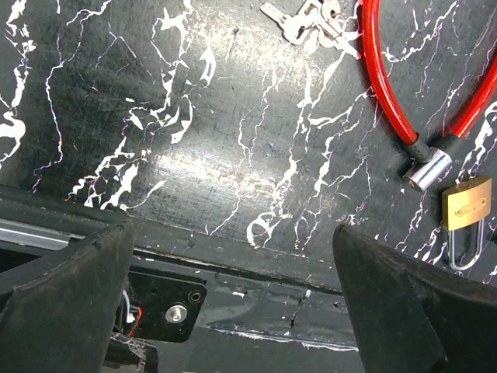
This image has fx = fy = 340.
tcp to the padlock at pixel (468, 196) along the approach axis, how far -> 5.4 inches
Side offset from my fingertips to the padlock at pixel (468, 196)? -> 9.7 inches to the right
